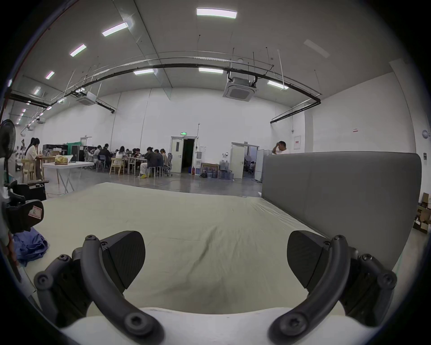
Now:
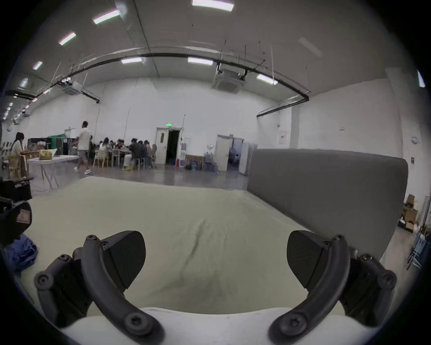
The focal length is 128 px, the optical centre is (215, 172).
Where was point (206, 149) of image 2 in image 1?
[221, 157]
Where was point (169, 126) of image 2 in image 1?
[184, 135]
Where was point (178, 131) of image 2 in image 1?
[193, 139]
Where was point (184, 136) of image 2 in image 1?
[199, 145]
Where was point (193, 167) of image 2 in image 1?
[209, 175]
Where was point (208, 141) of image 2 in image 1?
[223, 149]
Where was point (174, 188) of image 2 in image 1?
[187, 194]
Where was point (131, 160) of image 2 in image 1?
[147, 168]
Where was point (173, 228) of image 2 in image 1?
[184, 234]
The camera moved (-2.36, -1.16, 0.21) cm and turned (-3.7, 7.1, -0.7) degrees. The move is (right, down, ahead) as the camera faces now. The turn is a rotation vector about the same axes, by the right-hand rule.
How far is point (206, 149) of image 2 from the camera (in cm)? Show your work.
In image 1: (221, 157)
Lens distortion: small
Without the rotation = (221, 157) rotated by (3.7, -7.1, 0.7) degrees = (205, 148)
Shift in x = 205 − 206 = -1 px, too small to triangulate
Depth ≈ 735.7 cm
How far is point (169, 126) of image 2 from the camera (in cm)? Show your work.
In image 1: (184, 135)
Lens distortion: too large to triangulate
Depth ≈ 666.0 cm
